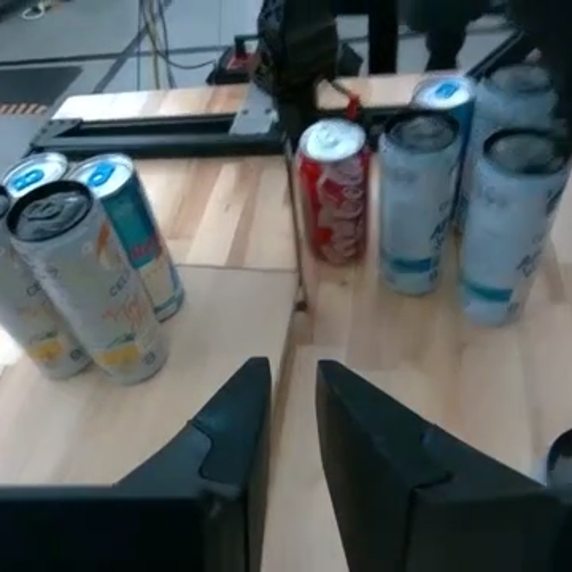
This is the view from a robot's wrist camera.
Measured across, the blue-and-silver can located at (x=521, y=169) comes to 5.4 centimeters.
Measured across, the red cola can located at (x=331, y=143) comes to 5.6 centimeters.
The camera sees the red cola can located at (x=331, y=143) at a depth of 42.3 centimeters.
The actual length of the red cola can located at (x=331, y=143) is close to 13.1 centimeters.
